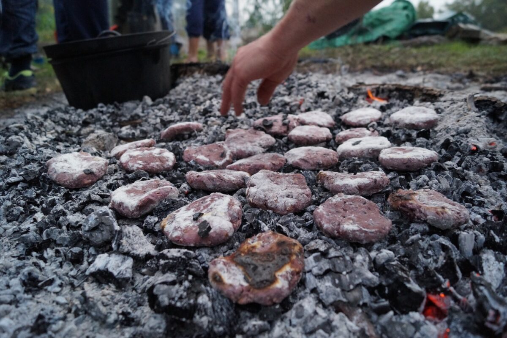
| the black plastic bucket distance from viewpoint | 89.0 cm. |
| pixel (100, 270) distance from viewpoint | 38.5 cm. |
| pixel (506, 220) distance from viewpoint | 41.2 cm. |
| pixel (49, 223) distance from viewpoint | 44.9 cm. |
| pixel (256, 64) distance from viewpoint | 46.6 cm. |
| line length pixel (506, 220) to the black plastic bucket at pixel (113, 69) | 82.5 cm. |
